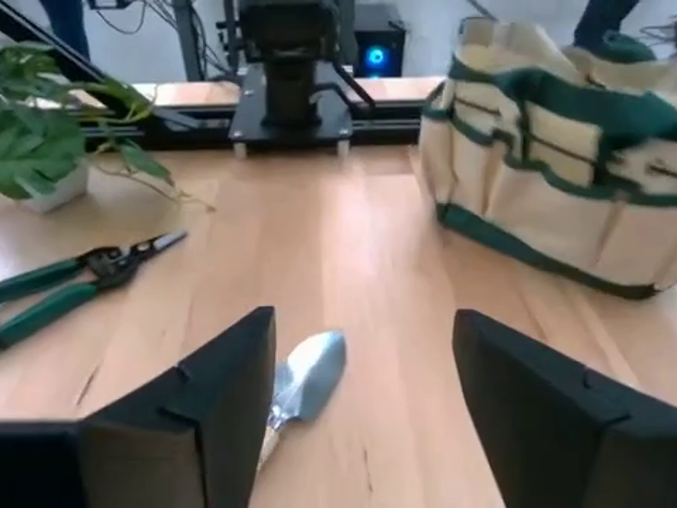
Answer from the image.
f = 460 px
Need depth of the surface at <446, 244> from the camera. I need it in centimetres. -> 36.6 cm
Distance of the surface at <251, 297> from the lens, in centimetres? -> 32.3 cm
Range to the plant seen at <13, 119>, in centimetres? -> 31.6 cm
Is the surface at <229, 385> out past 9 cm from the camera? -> no
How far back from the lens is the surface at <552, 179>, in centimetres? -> 27.7 cm
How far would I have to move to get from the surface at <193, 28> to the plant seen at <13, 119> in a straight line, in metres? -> 1.615 m
